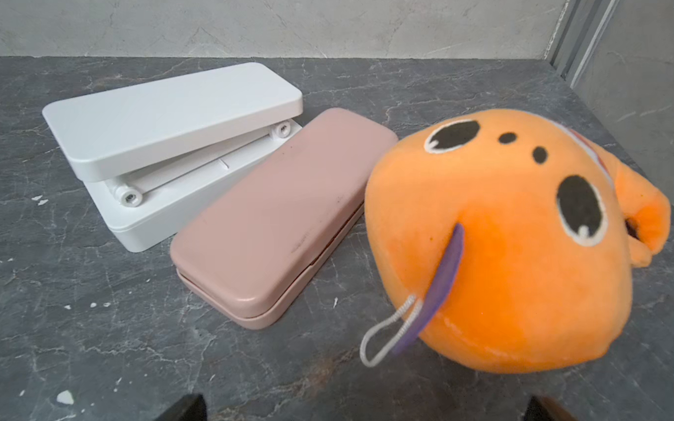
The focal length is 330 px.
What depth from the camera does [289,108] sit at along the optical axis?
24.1cm

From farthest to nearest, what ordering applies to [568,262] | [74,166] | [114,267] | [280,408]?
[114,267] > [74,166] > [280,408] > [568,262]

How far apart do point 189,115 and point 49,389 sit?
14.9 cm

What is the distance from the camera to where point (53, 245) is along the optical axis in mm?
232

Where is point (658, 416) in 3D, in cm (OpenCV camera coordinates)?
(16.2, 9.6, 14.6)

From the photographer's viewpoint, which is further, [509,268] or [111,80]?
[111,80]

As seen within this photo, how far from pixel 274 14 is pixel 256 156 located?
0.713 feet

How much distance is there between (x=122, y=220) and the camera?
0.688 ft

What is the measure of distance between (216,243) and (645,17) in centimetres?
44.2

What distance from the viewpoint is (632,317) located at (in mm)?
179

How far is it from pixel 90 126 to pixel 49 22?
0.299m

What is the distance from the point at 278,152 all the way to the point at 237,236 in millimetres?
69

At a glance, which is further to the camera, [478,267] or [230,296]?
[230,296]

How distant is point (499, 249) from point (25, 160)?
1.152 feet

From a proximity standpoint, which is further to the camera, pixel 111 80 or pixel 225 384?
pixel 111 80

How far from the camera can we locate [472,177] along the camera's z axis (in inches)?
4.48

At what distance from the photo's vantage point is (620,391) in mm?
155

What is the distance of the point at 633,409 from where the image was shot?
14.9 cm

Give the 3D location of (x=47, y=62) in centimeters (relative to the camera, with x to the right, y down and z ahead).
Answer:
(-31.0, -14.9, 40.2)

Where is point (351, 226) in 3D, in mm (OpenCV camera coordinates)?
(11, 10, 223)

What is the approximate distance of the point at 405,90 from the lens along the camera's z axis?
0.352 meters

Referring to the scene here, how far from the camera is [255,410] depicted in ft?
0.529

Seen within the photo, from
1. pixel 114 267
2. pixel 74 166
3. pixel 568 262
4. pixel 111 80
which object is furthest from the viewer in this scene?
pixel 111 80
